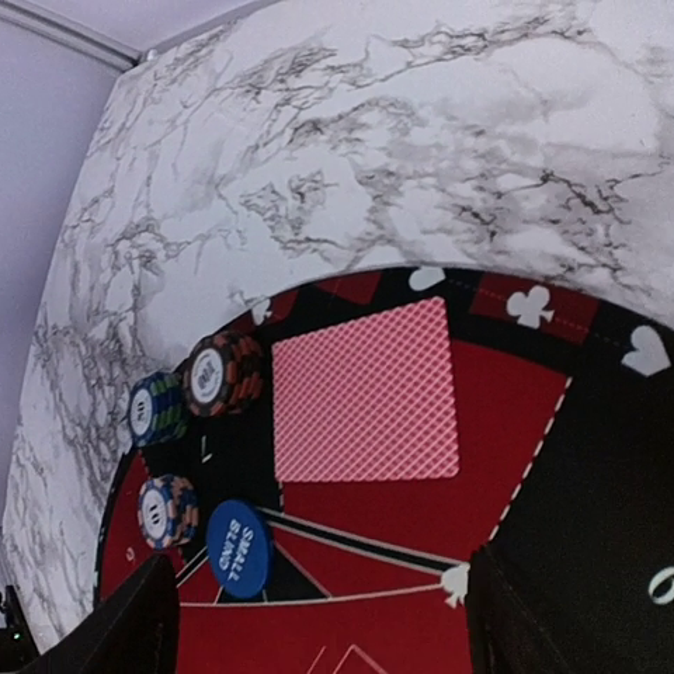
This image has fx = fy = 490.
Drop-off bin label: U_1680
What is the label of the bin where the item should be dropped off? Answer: The item should go in the bin labelled U_1680.
The blue button @ (239,549) on the left side of the tool? True or false? Answer: true
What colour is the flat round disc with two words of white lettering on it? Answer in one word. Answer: Blue
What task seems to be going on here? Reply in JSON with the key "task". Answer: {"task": "arranging or handling poker game pieces on a table mat"}
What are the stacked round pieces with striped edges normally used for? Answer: They are normally used to place and keep track of bets in games.
How much approach distance remains between the fingertips and the blue button @ (239,549)? Reply in plain English. Answer: In the gripper's forward direction, the gap from the tips to the blue button @ (239,549) measures 8 cm.
